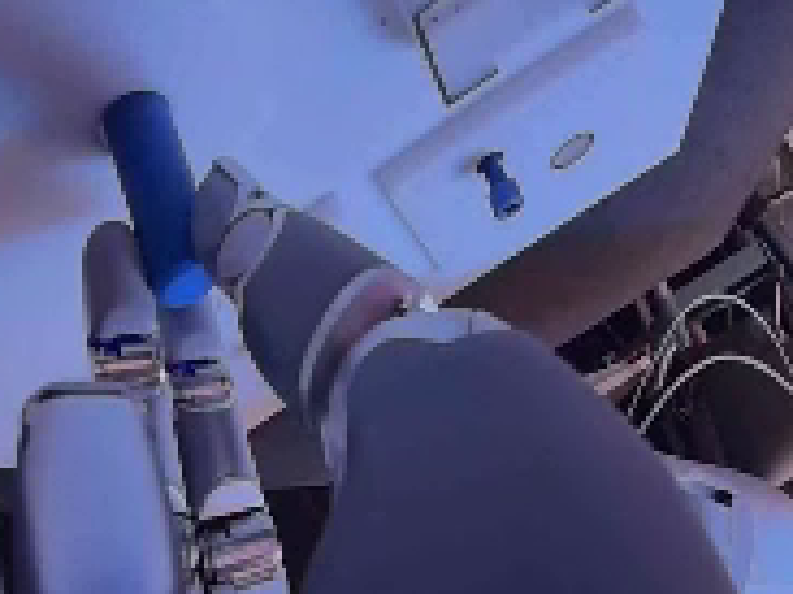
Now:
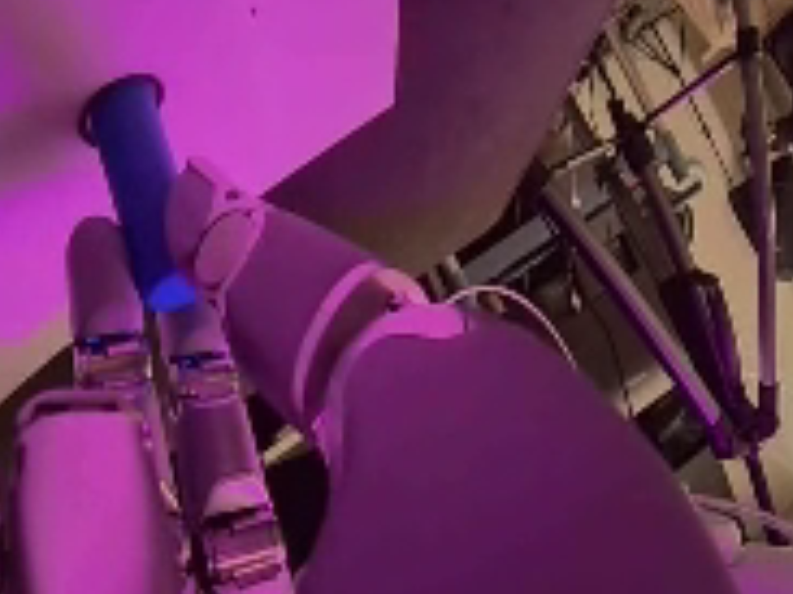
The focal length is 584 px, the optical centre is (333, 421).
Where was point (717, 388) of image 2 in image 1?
out of view
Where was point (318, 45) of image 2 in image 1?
[654, 118]
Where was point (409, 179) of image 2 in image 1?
[673, 204]
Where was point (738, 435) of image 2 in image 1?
out of view
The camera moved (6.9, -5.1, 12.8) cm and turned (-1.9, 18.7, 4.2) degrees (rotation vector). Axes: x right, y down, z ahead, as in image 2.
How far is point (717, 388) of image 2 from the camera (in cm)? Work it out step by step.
In image 1: out of view, so can't triangulate
Depth by eye ~ 59.7 cm
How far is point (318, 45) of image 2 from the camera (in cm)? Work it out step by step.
In image 1: (654, 118)
Lens distortion: too large to triangulate
Depth by eye ~ 16.5 cm
